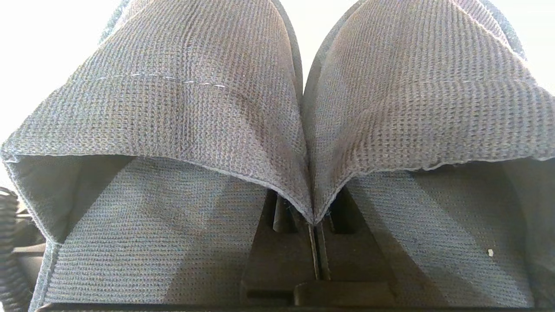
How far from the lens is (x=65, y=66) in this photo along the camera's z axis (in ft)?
1.386
